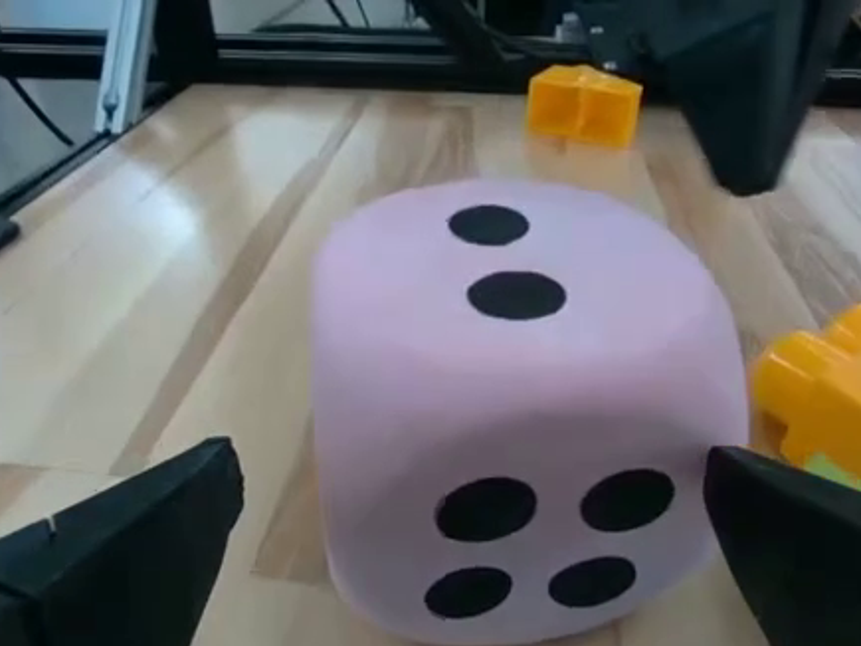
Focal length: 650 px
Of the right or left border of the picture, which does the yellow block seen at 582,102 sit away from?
Left.
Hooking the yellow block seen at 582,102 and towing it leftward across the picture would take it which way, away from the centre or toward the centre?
Toward the centre.
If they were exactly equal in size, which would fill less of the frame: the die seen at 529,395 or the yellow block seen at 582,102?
The yellow block.
